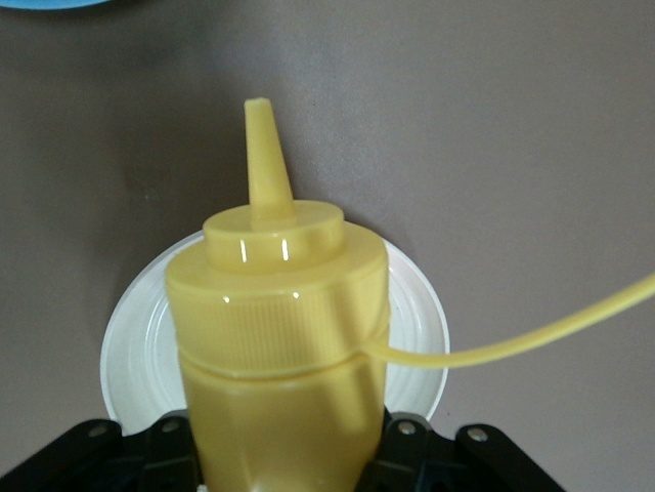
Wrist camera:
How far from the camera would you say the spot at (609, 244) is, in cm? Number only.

26.7

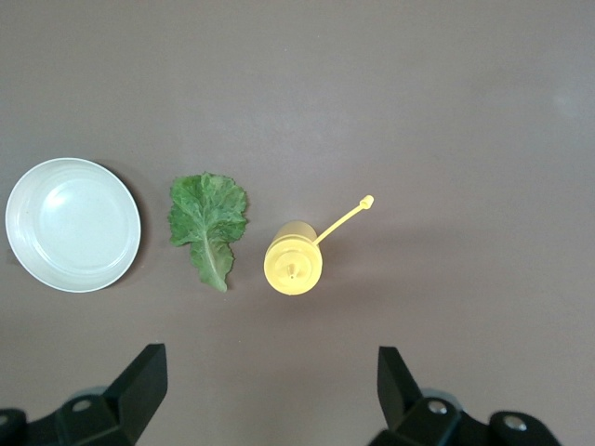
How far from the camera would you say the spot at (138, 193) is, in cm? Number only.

53.7

